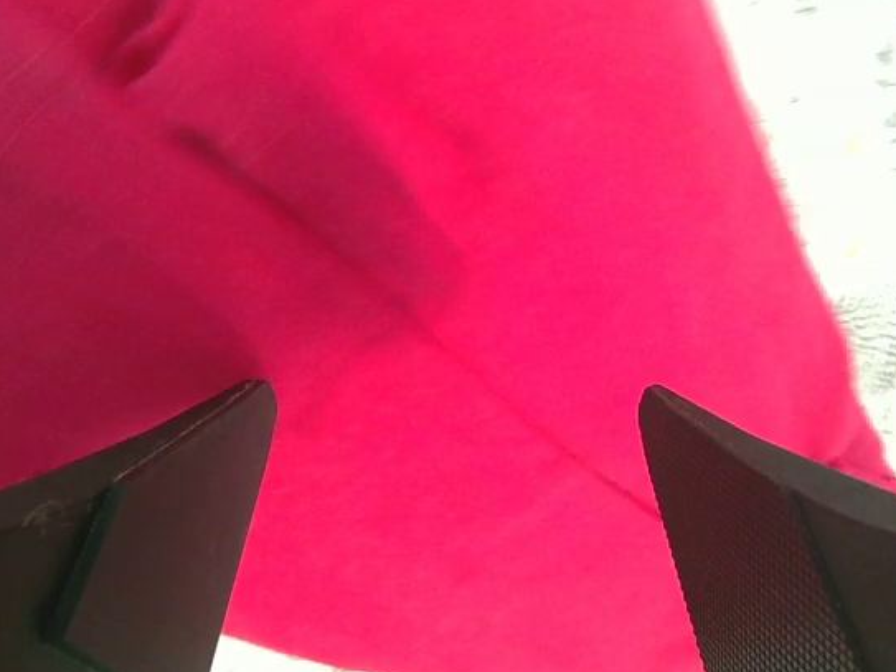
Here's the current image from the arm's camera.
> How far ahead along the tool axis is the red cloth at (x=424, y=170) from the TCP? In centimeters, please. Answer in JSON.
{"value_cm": 4.5}
